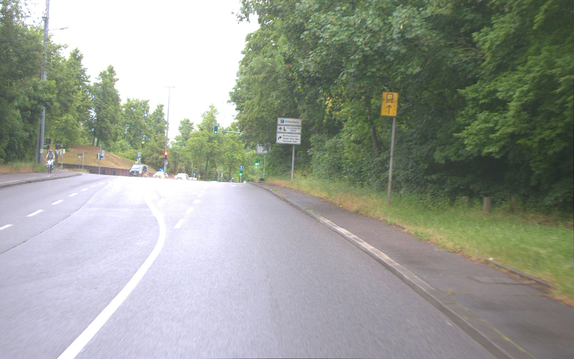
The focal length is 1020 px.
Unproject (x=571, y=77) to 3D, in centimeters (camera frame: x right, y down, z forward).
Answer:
(580, -199, 2075)

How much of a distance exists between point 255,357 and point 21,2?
5739 centimetres

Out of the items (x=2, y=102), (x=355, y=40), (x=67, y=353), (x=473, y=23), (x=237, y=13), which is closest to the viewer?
(x=67, y=353)

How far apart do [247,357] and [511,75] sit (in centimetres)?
1657

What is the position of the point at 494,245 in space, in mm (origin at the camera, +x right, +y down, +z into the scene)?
(3193, 1058, 15607)

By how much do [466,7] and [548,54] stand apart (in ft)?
17.0

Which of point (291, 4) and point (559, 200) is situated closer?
point (559, 200)

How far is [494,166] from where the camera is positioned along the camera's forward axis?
26.8 m

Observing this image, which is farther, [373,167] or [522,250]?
[373,167]

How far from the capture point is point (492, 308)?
9.95 meters

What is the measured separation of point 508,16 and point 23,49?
41.6 metres

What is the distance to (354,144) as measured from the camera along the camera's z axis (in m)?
40.0

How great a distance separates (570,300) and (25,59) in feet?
188

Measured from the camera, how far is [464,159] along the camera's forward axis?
26.2 m

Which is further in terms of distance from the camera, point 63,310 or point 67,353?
point 63,310

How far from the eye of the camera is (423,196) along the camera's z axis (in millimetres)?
28309

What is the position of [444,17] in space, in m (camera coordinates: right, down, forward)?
(4.23, -4.17, 27.18)

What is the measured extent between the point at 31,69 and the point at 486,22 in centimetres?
4214

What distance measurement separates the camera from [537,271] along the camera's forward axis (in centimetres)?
1325

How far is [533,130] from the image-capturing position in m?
22.7

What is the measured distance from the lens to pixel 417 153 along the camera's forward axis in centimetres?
2977

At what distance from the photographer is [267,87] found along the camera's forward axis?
203 feet

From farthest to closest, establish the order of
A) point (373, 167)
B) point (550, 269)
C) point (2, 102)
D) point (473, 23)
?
point (2, 102), point (373, 167), point (473, 23), point (550, 269)
